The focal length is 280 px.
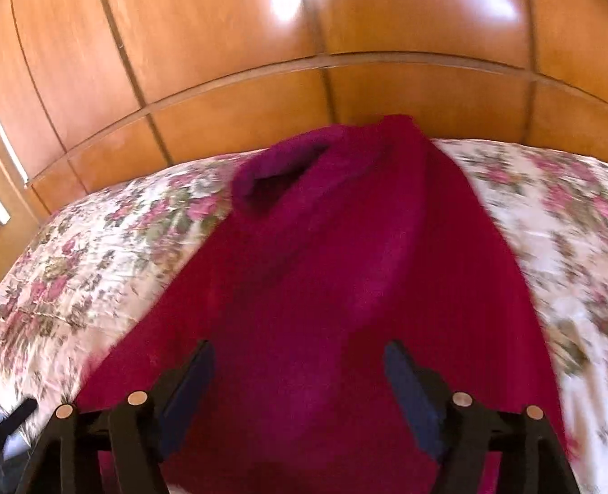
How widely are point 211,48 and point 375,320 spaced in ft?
1.72

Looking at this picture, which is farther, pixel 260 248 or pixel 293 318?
pixel 260 248

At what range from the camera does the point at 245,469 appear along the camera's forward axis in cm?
11.3

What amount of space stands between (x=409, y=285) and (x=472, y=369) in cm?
7.1

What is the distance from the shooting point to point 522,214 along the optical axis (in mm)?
246

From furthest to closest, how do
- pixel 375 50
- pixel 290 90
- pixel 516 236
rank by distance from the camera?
pixel 290 90, pixel 375 50, pixel 516 236

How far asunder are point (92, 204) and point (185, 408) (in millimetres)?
674

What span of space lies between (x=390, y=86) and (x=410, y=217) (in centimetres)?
33.7

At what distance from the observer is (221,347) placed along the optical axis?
0.16m

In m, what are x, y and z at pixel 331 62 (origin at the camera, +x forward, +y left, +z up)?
(0.404, -0.048, 0.321)

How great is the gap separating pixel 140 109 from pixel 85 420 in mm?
655

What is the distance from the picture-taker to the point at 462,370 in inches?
5.02

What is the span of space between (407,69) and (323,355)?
46.8 centimetres

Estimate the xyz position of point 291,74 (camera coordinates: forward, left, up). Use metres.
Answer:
(0.431, 0.021, 0.311)

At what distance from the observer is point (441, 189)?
23.9cm

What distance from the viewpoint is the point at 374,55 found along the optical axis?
1.248 ft

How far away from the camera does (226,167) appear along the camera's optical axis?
43.3cm

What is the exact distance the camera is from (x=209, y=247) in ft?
0.93

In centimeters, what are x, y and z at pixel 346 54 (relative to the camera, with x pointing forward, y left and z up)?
(38.8, -7.3, 33.0)

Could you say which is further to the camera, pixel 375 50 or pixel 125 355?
pixel 375 50

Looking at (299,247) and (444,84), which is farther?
(444,84)

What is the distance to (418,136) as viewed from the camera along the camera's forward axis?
301 mm

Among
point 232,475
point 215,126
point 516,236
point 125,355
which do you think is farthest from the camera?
point 215,126
